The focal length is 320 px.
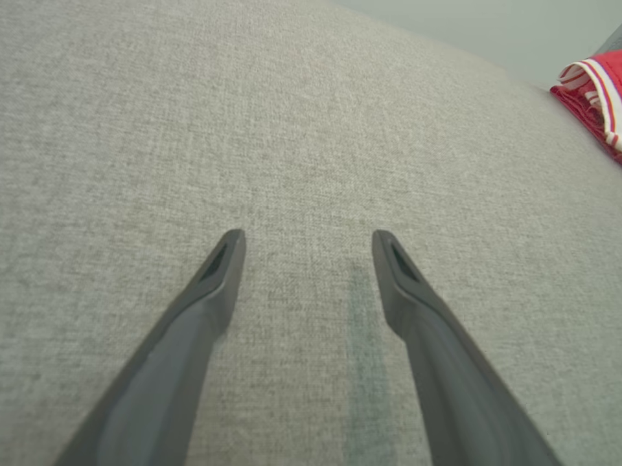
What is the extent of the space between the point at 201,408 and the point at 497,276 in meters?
0.120

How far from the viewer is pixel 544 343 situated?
12.6cm

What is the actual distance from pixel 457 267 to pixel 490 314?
20 mm

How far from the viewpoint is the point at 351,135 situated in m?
0.146

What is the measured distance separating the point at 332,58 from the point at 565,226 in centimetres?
15.6

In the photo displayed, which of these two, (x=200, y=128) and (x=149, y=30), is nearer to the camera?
(x=200, y=128)

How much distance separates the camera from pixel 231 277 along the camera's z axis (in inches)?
3.35

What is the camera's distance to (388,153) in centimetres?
14.8

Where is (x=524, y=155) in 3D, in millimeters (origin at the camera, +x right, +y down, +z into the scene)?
(132, -48, 198)

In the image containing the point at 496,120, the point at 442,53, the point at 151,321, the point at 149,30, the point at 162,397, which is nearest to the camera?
the point at 162,397

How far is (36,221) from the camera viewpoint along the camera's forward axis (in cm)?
8.2

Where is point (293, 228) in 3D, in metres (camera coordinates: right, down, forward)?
(-0.006, -0.002, 0.109)

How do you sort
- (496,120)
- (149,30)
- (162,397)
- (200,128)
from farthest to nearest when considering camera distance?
(496,120) > (149,30) > (200,128) > (162,397)

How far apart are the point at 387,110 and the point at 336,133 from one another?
0.146ft

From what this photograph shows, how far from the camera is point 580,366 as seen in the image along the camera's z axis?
128mm

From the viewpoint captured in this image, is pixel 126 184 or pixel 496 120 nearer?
pixel 126 184

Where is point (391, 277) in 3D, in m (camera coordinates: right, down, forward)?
(0.021, 0.011, 0.083)

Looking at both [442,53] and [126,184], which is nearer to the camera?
[126,184]

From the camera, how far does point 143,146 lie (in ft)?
0.342

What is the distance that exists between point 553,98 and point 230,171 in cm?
35.8

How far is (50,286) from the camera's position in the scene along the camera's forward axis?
77 millimetres

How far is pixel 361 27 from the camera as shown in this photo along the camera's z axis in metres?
0.238

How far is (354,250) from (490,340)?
0.059 m
